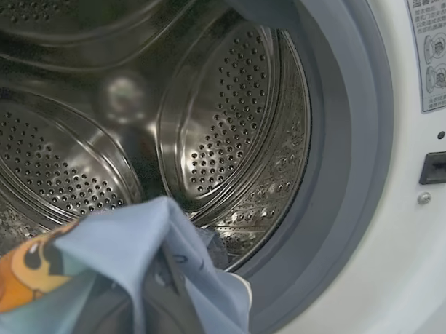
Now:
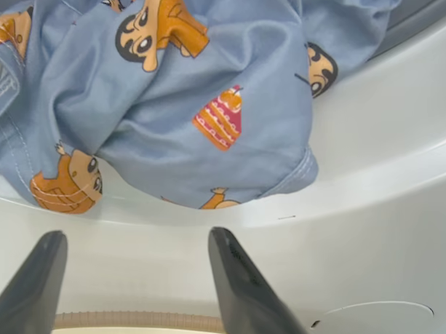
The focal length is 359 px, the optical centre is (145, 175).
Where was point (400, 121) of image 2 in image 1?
out of view
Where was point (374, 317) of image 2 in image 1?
out of view
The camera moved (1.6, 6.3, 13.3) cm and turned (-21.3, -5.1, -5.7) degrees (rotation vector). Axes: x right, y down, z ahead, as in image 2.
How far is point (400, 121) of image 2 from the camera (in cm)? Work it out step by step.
Same point in image 1: out of view, so can't triangulate
Depth ≈ 17.7 cm
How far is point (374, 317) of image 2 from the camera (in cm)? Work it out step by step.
Same point in image 1: out of view, so can't triangulate
Depth ≈ 31.9 cm
